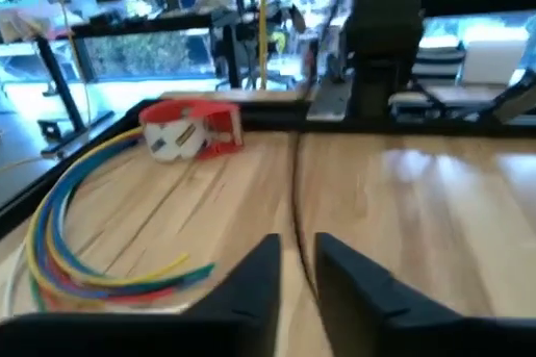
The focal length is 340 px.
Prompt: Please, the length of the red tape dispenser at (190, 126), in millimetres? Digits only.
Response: 124

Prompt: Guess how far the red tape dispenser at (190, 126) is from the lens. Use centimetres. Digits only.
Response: 42.8

